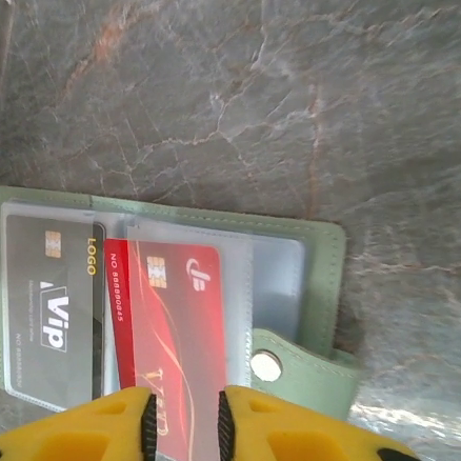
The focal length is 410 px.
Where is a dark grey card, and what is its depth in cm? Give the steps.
Location: (54, 281)
Edges: (52, 407), (54, 220)
Apparent span = sqrt((54 - 52)^2 + (407 - 220)^2) = 187 px
Physical span: about 8.7 cm
Distance = focal length * physical span / apparent span = 410 * 8.7 / 187 = 19.1 cm
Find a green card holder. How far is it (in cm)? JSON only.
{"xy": [319, 379], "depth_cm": 12.1}
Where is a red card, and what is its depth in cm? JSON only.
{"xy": [176, 316], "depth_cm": 14.5}
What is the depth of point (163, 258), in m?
0.143
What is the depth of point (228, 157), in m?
0.143
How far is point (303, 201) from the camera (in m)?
0.134
